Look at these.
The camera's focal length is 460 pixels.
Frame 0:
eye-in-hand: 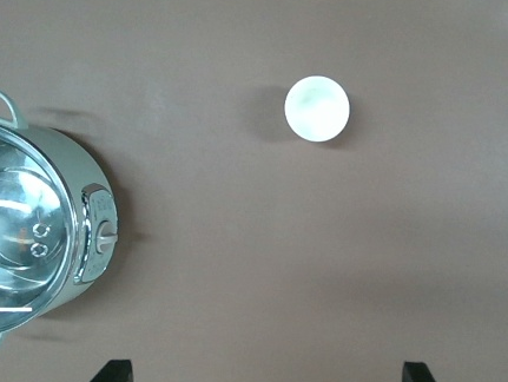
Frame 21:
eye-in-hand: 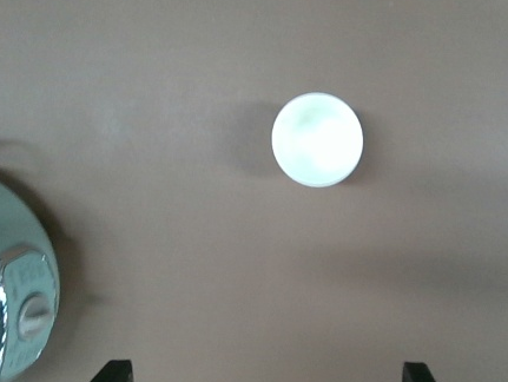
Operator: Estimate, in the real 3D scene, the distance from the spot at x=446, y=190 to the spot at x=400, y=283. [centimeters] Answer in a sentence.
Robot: It's about 11.0cm.
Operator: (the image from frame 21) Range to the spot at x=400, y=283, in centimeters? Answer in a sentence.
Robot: The spot at x=400, y=283 sits about 47.2cm away.
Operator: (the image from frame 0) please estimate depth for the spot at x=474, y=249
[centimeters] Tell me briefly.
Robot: Around 62.2cm.
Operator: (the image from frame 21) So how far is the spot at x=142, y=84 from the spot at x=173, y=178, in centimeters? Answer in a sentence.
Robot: My estimate is 10.0cm.
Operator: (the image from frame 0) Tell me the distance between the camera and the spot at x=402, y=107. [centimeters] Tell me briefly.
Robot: About 62.2cm.
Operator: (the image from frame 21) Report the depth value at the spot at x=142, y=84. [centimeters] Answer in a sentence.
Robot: I'd estimate 48.2cm.
